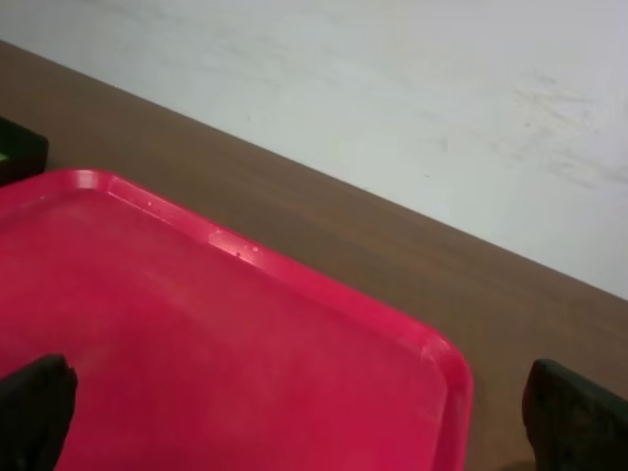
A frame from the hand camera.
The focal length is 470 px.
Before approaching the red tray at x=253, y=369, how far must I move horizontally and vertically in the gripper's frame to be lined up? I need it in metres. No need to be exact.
In the tool frame, pointing the fingers straight at the red tray at x=253, y=369 calls for a shift of 0.03m left and 0.16m down.
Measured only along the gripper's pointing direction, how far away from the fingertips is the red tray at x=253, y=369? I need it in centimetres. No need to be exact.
For the fingertips to be even with the red tray at x=253, y=369, the arm must advance 17cm.
